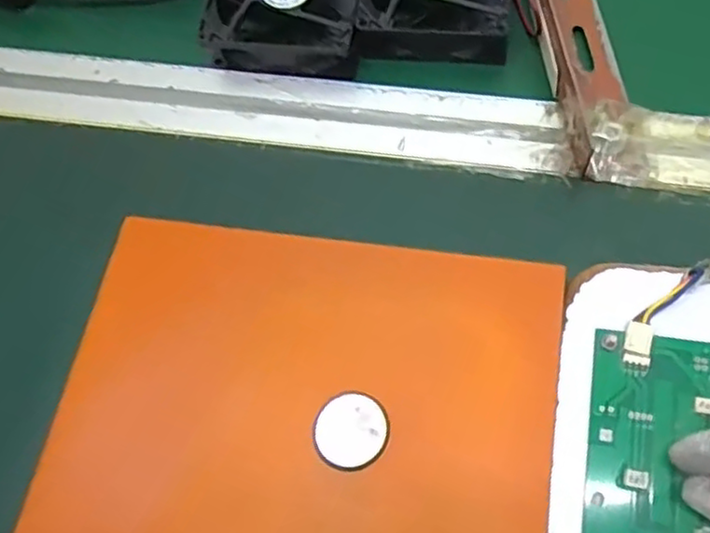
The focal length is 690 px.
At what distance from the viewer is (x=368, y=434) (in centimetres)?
28.0

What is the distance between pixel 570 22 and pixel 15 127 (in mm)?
302

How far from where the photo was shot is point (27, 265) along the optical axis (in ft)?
1.450

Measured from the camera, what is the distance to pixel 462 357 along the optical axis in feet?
0.947

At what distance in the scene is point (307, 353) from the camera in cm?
29.8

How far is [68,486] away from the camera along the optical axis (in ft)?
0.969

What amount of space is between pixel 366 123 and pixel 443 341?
129mm

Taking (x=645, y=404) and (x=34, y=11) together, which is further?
(x=34, y=11)

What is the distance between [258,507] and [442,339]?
0.322ft

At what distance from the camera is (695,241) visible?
31.1 cm

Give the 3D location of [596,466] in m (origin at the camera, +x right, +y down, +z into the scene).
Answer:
(0.097, 0.079, 0.267)

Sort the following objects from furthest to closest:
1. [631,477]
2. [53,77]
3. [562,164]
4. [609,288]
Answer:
[53,77]
[562,164]
[609,288]
[631,477]

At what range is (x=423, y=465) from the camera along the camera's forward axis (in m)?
0.278

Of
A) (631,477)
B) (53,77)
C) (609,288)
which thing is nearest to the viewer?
(631,477)

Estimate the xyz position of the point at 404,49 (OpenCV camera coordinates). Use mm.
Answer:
(29, -121, 372)

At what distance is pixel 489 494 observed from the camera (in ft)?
0.889

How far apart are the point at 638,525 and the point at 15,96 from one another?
15.02 inches

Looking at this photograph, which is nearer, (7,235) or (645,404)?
(645,404)

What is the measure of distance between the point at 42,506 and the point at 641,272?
261 mm

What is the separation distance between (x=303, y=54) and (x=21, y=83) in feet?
0.525

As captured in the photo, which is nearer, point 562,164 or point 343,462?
point 343,462

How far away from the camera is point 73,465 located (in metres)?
0.297

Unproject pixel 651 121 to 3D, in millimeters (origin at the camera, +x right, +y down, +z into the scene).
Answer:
(153, -74, 330)
